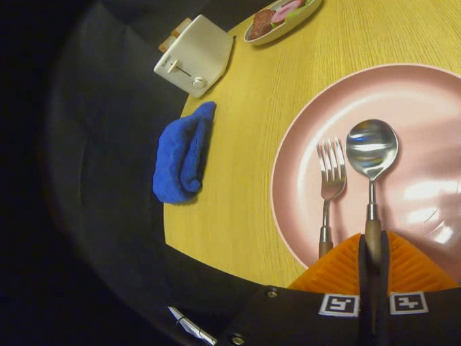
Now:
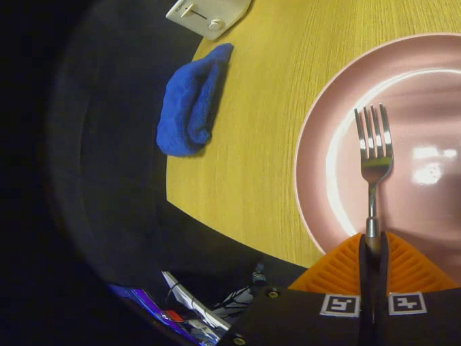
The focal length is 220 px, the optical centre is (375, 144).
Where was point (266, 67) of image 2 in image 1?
[244, 122]
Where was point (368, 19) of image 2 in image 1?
[321, 73]
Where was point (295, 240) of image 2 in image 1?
[276, 266]
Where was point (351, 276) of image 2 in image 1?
on the gripper
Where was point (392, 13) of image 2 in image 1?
[341, 65]
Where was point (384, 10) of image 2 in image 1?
[334, 63]
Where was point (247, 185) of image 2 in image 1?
[235, 225]
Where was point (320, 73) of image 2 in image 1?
[287, 125]
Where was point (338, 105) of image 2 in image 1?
[300, 149]
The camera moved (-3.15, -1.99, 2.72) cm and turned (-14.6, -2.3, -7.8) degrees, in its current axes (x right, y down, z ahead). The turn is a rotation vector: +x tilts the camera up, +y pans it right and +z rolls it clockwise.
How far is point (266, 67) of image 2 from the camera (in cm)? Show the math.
In image 1: (244, 122)
Lens distortion: too large to triangulate
Depth by eye ≈ 24.0 cm
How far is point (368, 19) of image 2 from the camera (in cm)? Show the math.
In image 1: (321, 73)
Lens distortion: too large to triangulate
Depth by eye ≈ 20.1 cm
